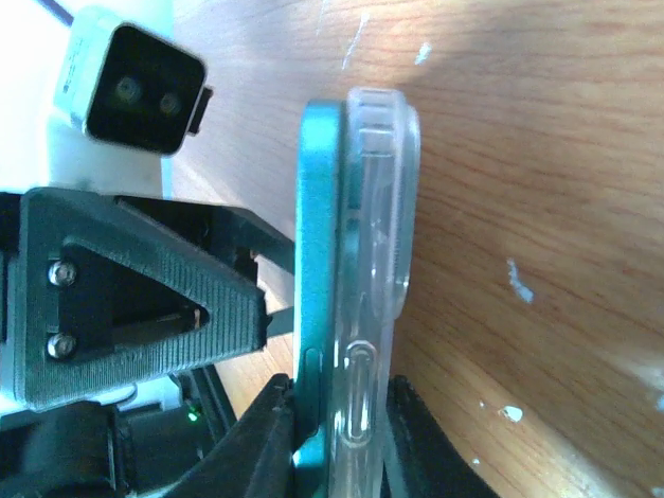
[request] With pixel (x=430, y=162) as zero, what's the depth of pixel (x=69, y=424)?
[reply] 19.0 centimetres.
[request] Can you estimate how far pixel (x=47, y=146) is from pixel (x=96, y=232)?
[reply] 5.8 centimetres.
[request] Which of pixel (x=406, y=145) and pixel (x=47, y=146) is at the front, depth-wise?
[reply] Pixel (x=406, y=145).
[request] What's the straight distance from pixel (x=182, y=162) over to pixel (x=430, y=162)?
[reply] 37.2 centimetres.
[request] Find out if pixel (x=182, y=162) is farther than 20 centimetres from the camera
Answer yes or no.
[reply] Yes.
